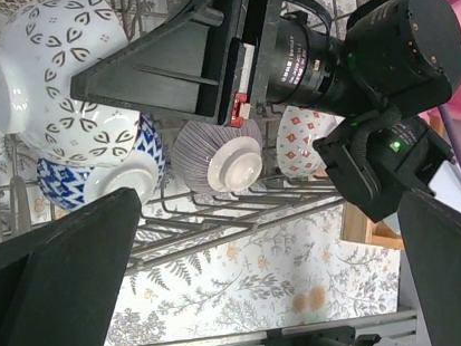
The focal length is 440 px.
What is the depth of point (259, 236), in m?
0.63
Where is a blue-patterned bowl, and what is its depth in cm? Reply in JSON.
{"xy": [70, 188], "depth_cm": 35.8}
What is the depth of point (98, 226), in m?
0.12
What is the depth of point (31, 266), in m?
0.09
